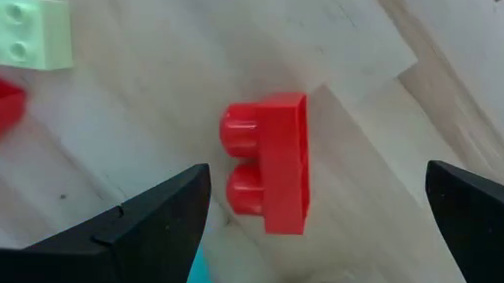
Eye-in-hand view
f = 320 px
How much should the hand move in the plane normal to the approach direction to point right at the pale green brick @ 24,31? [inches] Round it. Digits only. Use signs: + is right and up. [-5, 2]
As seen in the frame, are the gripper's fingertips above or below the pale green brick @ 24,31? below
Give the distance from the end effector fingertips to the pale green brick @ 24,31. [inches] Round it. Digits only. 6
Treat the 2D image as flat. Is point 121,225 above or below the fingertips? below
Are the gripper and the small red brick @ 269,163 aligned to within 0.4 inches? no
